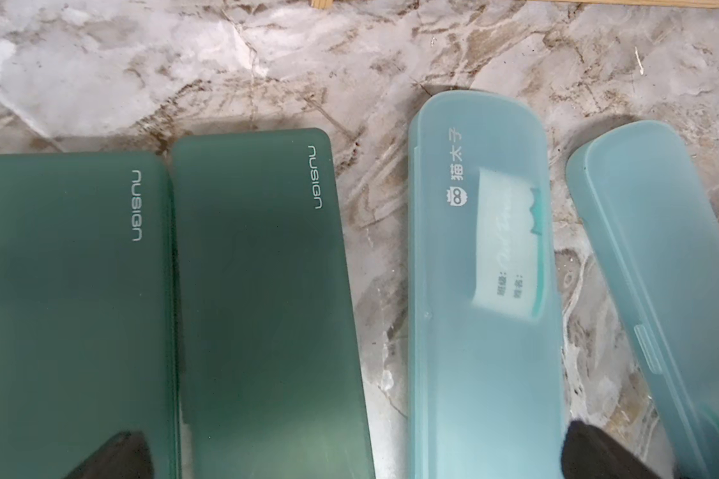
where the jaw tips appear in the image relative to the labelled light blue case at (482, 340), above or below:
below
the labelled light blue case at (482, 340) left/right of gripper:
right
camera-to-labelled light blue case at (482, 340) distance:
7.9 inches
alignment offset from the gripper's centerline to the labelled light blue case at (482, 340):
right 2.3 inches; down 2.2 inches
